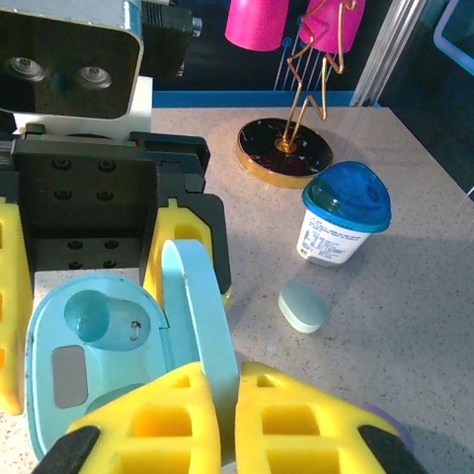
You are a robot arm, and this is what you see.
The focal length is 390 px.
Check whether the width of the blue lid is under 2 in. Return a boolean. False
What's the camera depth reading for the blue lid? Approximately 16.7 in.
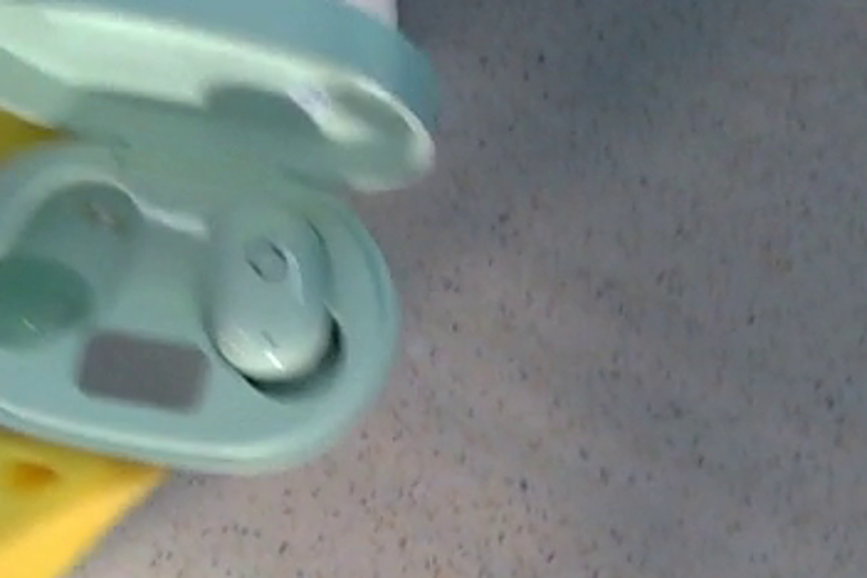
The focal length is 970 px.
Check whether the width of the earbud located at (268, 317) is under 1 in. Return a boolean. True
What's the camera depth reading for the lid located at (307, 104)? Approximately 5.0 in.
